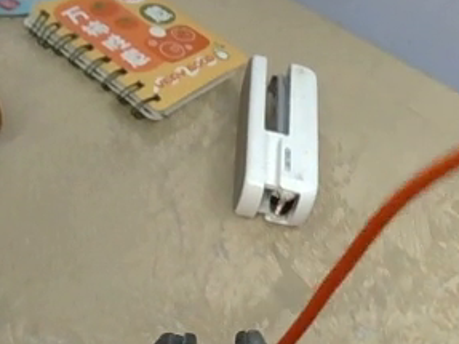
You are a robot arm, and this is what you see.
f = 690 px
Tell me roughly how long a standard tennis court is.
A standard tennis court is about 23.77 metres (78 feet) long.
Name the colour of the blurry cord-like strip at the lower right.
It is red-orange.
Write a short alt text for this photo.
A white stapler and a colourful spiral notebook lie on a worn beige surface, with a blurry red-orange cord in the foreground.
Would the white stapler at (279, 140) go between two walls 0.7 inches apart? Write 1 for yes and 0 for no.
0
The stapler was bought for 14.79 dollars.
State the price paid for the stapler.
14.79 dollars
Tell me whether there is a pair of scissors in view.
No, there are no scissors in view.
